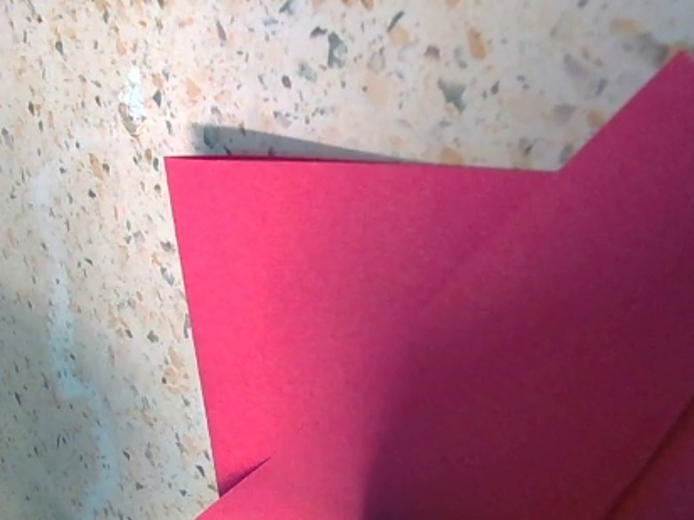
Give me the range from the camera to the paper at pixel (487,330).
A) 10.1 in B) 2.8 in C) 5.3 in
B
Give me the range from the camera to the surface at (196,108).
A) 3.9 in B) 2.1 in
A
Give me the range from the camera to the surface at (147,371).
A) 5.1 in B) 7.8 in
A
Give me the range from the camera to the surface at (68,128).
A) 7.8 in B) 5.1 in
B
